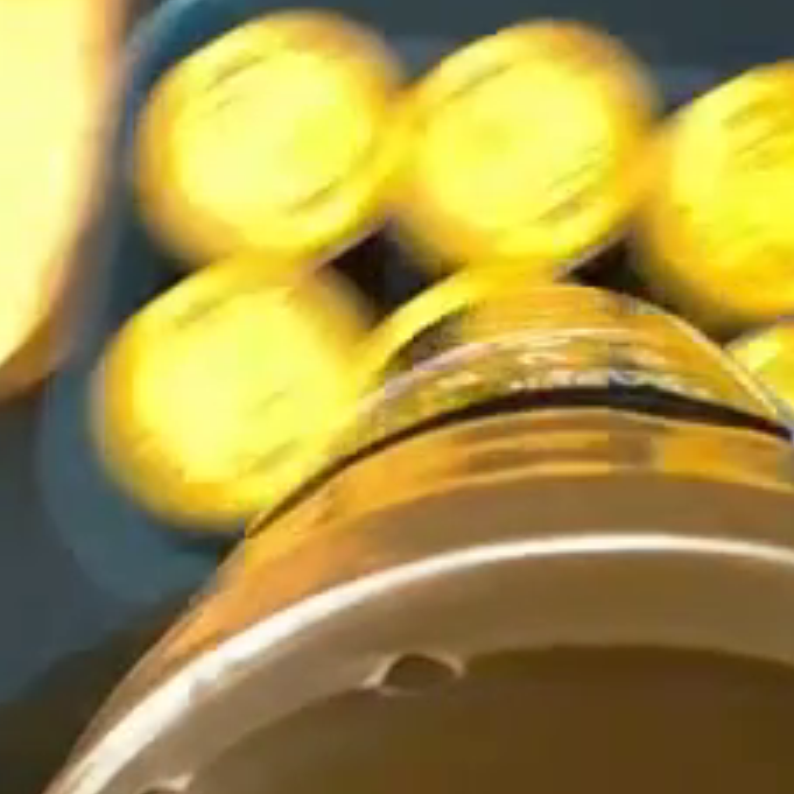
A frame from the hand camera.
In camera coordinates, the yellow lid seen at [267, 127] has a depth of 0.236 metres.
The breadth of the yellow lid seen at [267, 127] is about 0.054 metres.
